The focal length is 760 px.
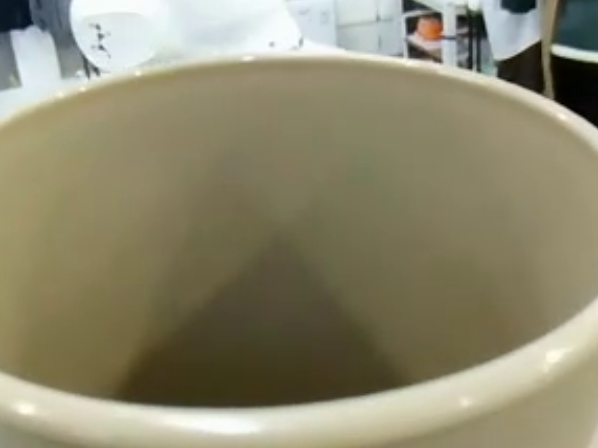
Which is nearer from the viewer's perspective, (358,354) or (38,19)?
(358,354)

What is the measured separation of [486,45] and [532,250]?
295.0cm

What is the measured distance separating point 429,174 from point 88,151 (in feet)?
0.17

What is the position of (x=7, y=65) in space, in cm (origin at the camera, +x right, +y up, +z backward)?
(-152.5, 86.2, -374.9)

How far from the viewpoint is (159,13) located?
1.700 ft

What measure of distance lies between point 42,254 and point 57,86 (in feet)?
13.08

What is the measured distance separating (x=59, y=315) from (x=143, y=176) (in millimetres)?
25

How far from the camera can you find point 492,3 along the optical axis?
223.8 cm

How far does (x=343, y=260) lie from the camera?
0.412 feet

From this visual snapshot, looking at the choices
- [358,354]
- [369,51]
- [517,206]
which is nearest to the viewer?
[517,206]

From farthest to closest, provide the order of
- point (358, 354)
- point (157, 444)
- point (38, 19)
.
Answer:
point (38, 19) → point (358, 354) → point (157, 444)

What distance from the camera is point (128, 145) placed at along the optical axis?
0.11 meters

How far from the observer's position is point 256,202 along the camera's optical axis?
0.12 meters

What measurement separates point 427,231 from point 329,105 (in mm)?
25

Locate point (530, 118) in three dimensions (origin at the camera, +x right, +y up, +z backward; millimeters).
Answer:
(31, 15, -98)

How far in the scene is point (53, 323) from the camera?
0.359ft

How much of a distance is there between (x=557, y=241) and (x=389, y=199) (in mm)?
31

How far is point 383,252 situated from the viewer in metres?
0.12

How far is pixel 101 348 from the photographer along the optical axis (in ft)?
0.39

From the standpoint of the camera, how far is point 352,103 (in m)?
0.12

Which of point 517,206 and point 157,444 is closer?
point 157,444

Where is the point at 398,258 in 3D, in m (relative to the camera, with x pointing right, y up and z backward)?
(0.016, -0.005, -0.122)
